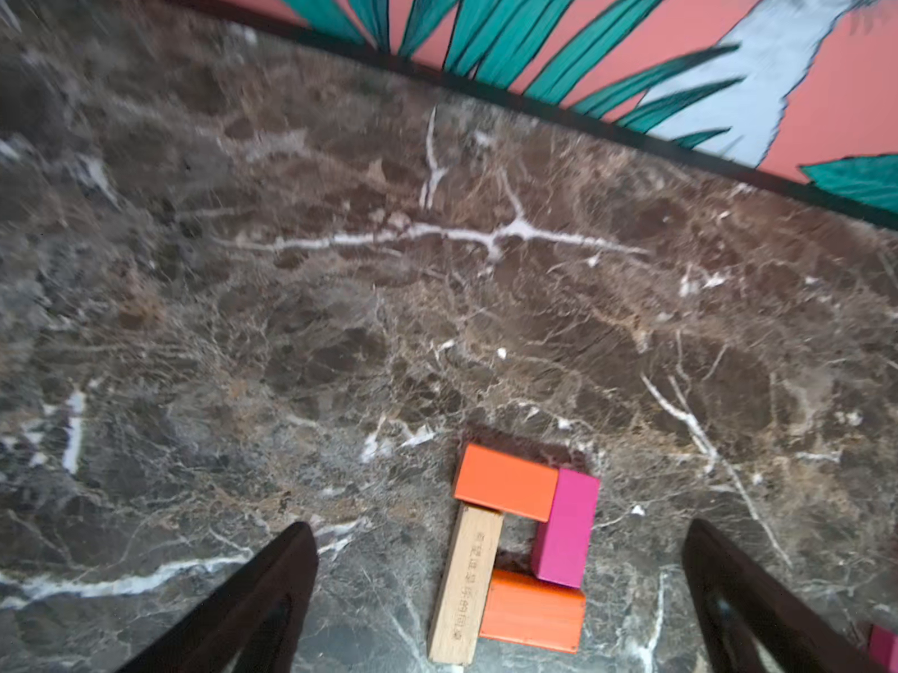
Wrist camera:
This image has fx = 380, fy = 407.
<question>From the fingertips, how would one move along the gripper's axes to arrive at the magenta block @ <892, 650>?</question>
<answer>right 28.0 centimetres, down 22.3 centimetres and forward 7.8 centimetres</answer>
<question>Estimate the distance between the fingertips and the orange block @ <532, 613>.</question>
<answer>~16.1 centimetres</answer>
<question>What is the two-direction offset between the gripper axis and the magenta wooden brick @ <559, 554>?</question>
<answer>right 3.8 centimetres and down 12.7 centimetres</answer>
